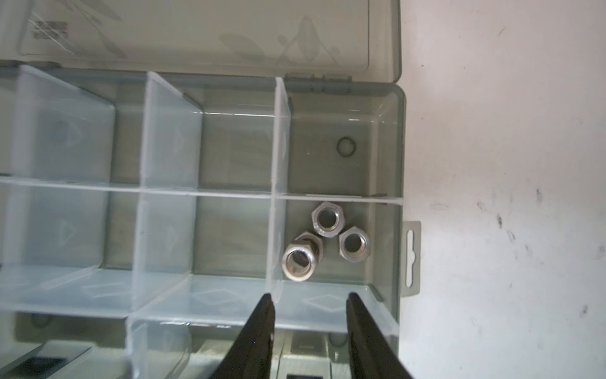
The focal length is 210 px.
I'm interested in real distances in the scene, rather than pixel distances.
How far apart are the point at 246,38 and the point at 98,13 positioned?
13.3cm

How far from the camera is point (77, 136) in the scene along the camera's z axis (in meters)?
0.148

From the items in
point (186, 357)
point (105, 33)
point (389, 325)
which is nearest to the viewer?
point (389, 325)

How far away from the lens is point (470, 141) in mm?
173

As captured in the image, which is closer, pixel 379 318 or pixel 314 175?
pixel 379 318

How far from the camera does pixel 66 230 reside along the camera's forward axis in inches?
5.72

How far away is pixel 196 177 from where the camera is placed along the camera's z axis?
168 millimetres

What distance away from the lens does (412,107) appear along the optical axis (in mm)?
175

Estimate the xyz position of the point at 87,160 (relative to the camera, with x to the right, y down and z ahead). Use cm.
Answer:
(-15.9, -1.9, 15.4)

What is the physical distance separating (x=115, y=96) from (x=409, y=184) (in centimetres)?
23.5

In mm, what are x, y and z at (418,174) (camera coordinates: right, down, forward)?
(92, -10, 172)

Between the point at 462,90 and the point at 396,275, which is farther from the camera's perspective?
the point at 462,90

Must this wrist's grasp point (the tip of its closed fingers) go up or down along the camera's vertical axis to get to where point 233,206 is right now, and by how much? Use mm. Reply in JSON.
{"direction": "up", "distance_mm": 37}

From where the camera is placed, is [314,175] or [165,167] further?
[314,175]

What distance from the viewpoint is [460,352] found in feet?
0.546

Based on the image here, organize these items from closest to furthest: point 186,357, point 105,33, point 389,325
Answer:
1. point 389,325
2. point 186,357
3. point 105,33

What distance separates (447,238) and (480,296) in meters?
0.049

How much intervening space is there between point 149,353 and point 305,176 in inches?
5.63

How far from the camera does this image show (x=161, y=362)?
134mm

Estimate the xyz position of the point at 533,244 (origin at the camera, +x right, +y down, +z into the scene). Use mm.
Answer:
(183, 43, 169)

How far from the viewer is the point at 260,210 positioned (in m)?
0.168

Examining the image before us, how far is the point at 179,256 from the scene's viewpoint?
0.496ft

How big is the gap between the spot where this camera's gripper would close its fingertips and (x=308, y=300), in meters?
0.046

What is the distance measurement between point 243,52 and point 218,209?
0.124m

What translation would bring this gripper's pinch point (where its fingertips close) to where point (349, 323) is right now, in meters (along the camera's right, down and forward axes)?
(0.018, 0.004, -0.004)

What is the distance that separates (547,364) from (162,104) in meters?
0.329

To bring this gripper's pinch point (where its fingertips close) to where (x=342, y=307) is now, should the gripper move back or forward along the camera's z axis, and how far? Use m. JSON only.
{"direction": "forward", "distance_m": 0.037}
